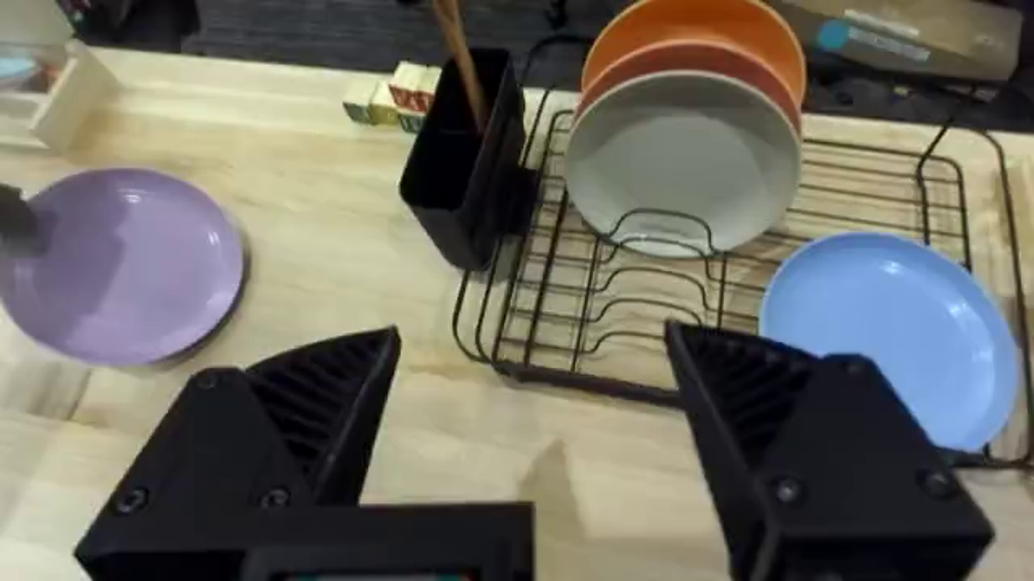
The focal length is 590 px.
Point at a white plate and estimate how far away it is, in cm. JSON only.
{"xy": [679, 162], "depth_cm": 46.5}
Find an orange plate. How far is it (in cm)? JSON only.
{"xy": [695, 47], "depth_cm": 39.9}
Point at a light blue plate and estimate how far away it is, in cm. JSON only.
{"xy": [881, 330], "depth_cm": 45.5}
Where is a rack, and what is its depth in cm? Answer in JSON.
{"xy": [679, 307], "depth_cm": 50.1}
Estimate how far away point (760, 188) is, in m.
0.460
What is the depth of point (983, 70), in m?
1.664
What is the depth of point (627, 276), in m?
0.517
